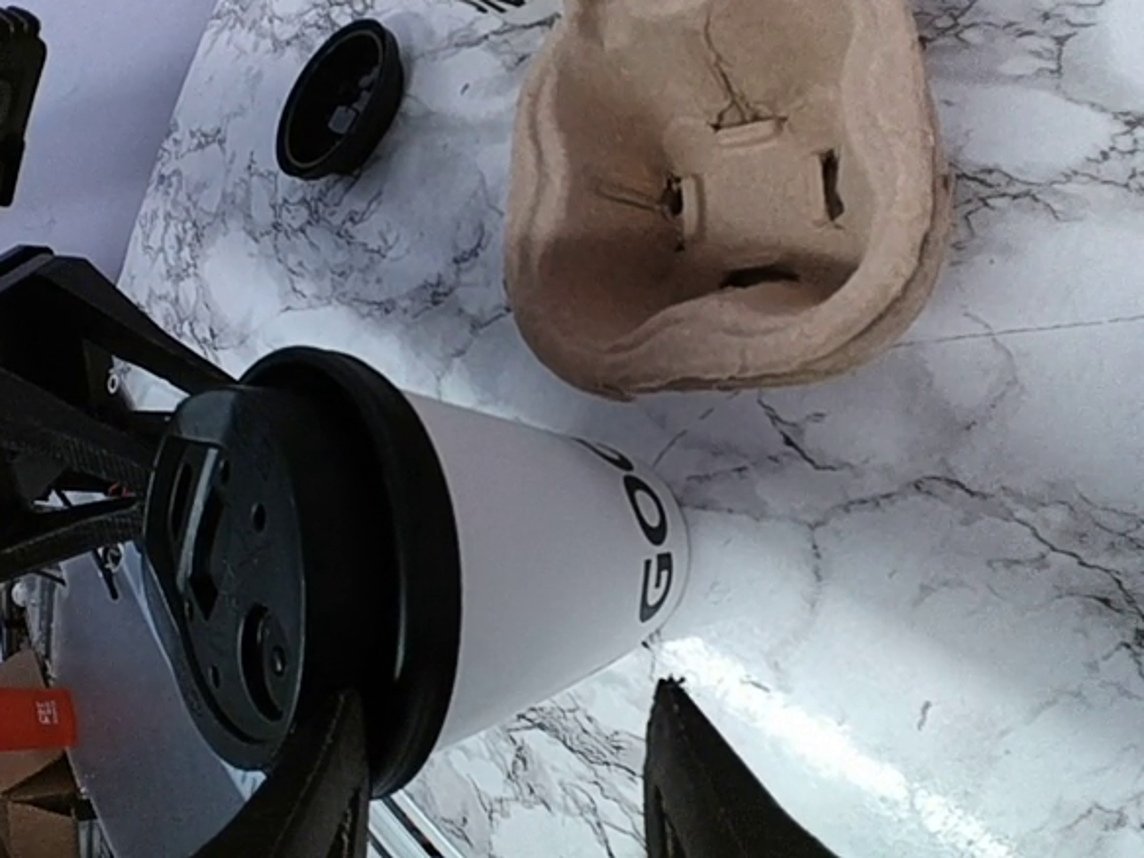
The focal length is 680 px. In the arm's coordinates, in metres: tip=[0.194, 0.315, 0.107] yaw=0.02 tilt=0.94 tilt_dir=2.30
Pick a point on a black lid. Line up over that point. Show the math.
Black lid: at (352, 122)
Where the gripper would land: (749, 628)
Error right in the picture ≈ -0.156 m
Error up in the picture ≈ 0.210 m
Picture right, in the arm's axes = (cos(yaw), sin(yaw)) = (cos(0.02), sin(0.02)) = (1.000, 0.020)
Picture up, in the arm's axes = (-sin(yaw), cos(yaw)) = (-0.020, 1.000)
Move = error right × picture right + error up × picture up = -0.156 × (1.000, 0.020) + 0.210 × (-0.020, 1.000) = (-0.160, 0.207) m
New position = tip + move = (0.194, 0.315) + (-0.160, 0.207) = (0.034, 0.522) m
Distance to move = √((-0.160)² + 0.207²) = 0.262 m
Lined up to begin with (within 0.02 m)? 0.262 ≥ 0.02, so no
